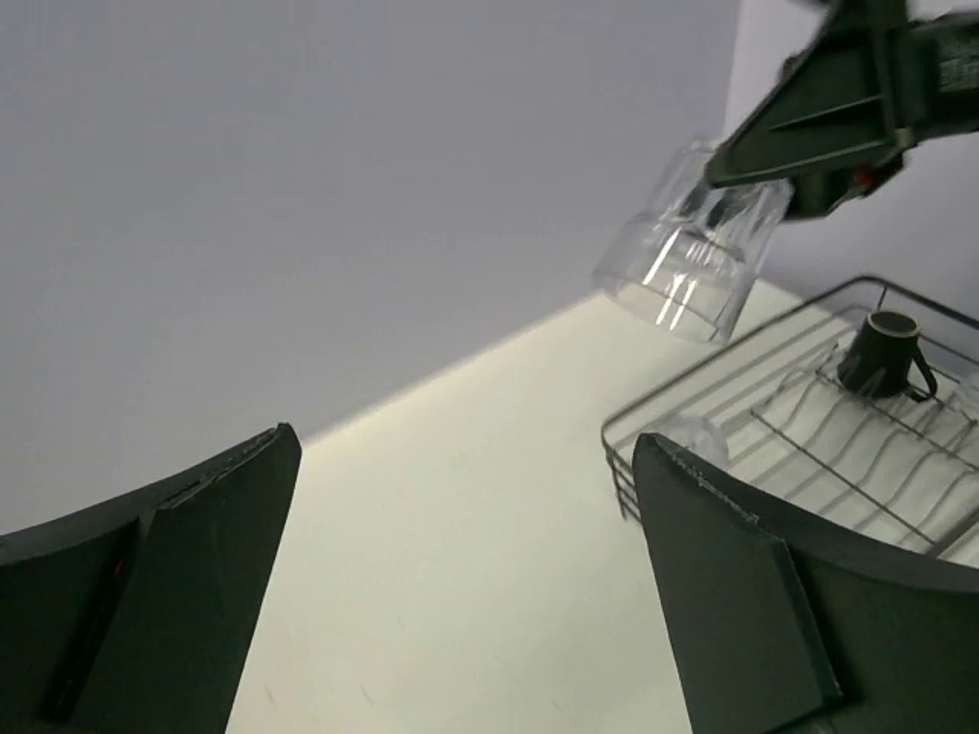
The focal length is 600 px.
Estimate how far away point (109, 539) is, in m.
0.079
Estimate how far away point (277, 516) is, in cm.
13.7
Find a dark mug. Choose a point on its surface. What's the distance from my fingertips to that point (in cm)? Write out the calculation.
Where the fingertips would meet: at (463, 442), depth ≈ 14.9 cm
Dark mug: at (884, 352), depth ≈ 62.4 cm
Forward = object depth - fingertip depth = 62.4 - 14.9 = 47.5 cm
Right of the fingertips ≈ 42.5 cm
Down from the fingertips ≈ -3.7 cm
Total distance = √(forward² + right² + down²) = √(47.5² + 42.5² + (-3.7)²) = 63.8 cm
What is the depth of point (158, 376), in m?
0.598
